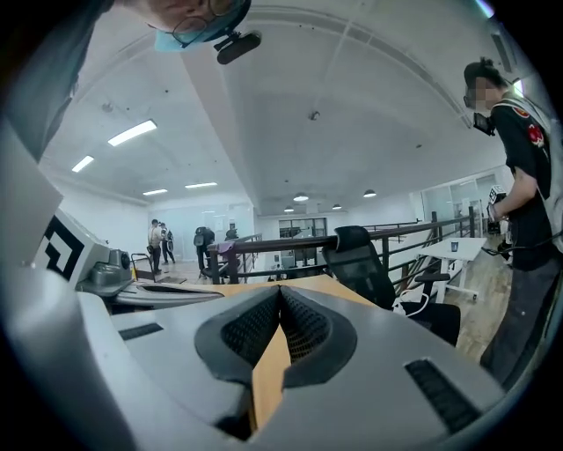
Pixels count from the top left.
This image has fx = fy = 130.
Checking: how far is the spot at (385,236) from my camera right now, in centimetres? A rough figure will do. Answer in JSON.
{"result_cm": 109}
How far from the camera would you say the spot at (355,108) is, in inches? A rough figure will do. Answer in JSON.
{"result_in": 78}
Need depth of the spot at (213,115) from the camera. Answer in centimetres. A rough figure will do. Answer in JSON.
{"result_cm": 96}
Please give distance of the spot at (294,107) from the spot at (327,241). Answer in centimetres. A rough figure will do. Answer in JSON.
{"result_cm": 258}
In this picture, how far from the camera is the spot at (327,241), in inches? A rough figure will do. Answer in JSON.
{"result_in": 40}
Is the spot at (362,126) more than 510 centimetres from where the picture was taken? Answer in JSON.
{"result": false}
